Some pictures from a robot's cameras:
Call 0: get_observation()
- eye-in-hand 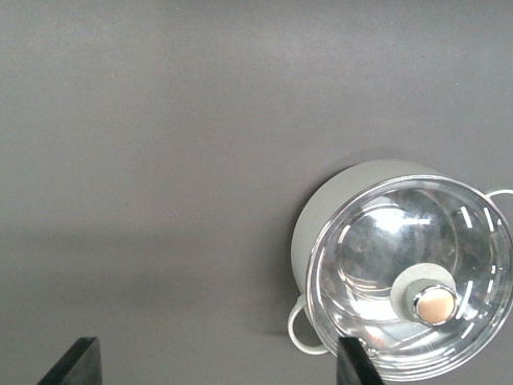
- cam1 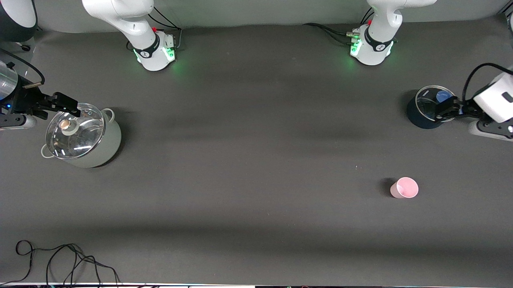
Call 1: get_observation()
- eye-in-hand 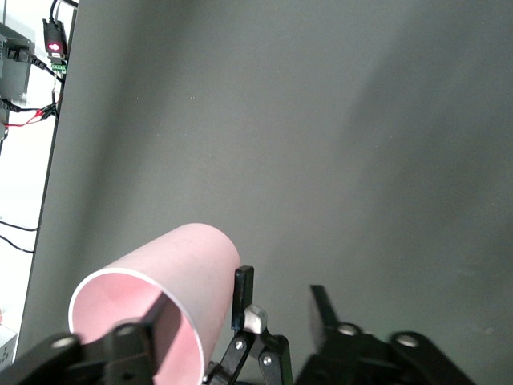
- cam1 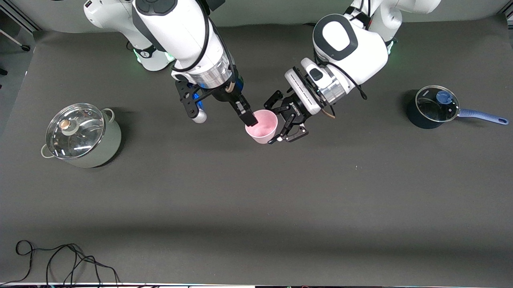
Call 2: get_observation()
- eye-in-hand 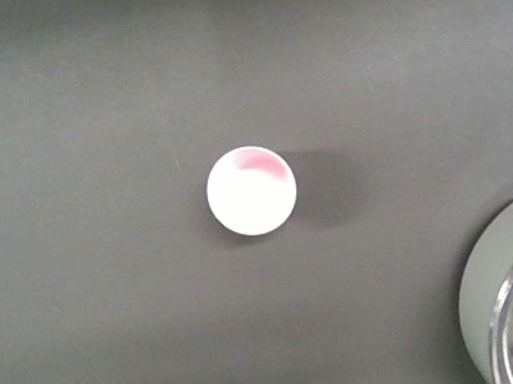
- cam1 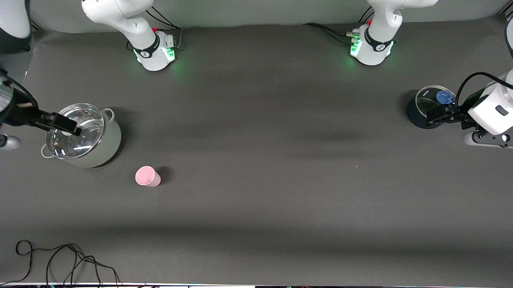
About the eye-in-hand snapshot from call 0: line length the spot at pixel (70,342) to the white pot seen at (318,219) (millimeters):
421
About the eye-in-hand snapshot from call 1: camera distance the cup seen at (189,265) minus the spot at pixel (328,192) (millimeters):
-414
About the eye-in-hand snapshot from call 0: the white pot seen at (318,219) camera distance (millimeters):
484
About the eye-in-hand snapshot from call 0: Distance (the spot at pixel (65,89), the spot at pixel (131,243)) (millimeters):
225
